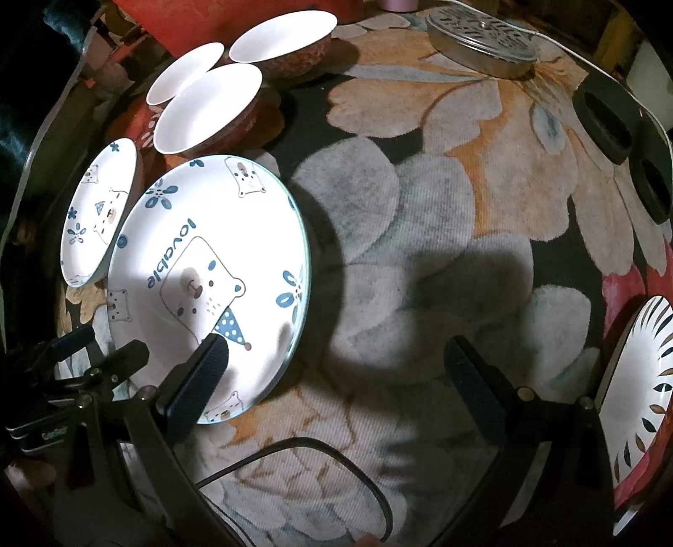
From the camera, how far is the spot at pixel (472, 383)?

Approximately 3.1 inches.

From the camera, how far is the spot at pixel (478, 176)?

Approximately 6.4 inches.

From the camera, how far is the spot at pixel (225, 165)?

Approximately 6.4 inches.

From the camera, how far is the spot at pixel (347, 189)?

Approximately 7.0 inches.

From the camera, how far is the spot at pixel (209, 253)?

Approximately 7.0 inches.

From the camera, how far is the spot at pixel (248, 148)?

Approximately 8.0 inches.

